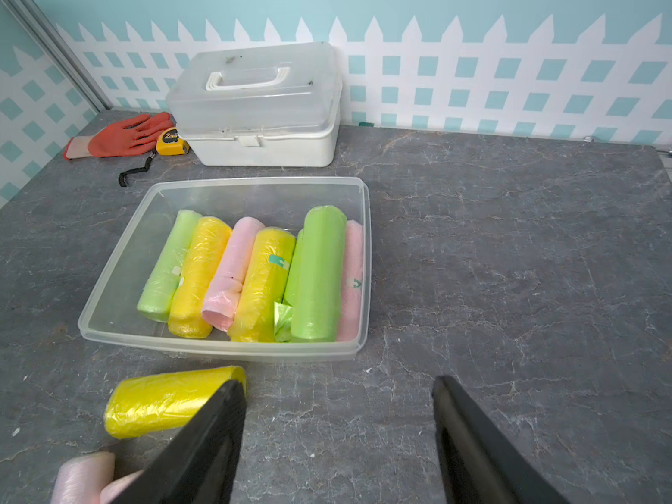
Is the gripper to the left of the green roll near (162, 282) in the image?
no
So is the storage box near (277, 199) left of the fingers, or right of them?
left
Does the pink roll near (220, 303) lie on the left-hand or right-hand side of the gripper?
left
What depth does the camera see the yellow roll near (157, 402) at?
12 inches
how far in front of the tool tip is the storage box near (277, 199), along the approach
13 inches
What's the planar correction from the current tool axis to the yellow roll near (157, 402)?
7 inches left / 7 inches down
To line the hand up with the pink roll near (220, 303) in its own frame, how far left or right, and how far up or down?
5 inches left / 5 inches down
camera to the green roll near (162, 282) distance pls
14 inches
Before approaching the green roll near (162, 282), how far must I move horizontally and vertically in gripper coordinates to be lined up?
9 inches left / 5 inches down
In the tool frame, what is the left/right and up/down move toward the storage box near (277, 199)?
3 inches left / 2 inches down
